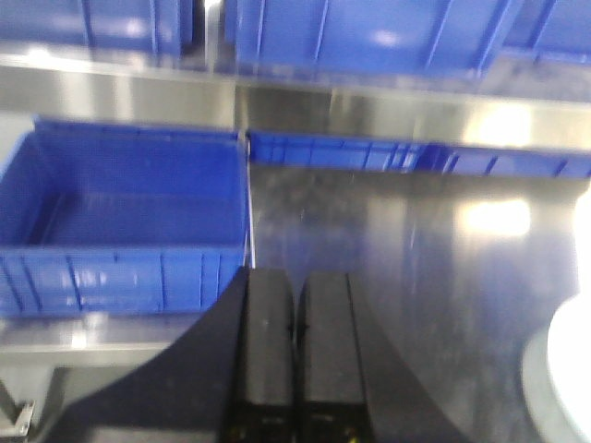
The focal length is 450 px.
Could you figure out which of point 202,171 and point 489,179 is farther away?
Point 202,171.

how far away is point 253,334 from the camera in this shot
9.5 centimetres.

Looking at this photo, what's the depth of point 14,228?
85.1 centimetres.

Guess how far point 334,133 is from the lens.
51.5 centimetres.

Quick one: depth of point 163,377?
7.2 centimetres.

